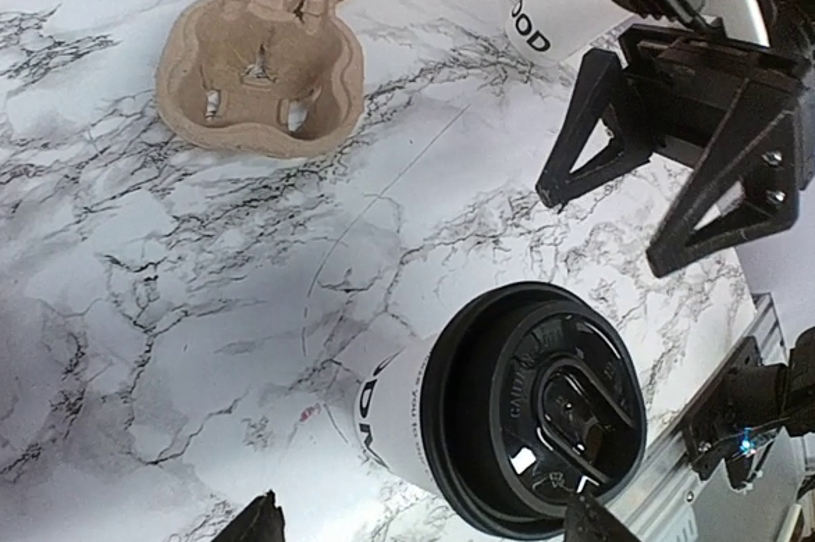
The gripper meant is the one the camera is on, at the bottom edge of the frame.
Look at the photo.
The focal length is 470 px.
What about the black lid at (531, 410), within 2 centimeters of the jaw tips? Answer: no
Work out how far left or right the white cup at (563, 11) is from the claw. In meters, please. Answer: 0.11 meters to the right
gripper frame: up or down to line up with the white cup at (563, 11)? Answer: up
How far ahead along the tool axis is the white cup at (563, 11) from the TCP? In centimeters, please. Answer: 31 centimeters
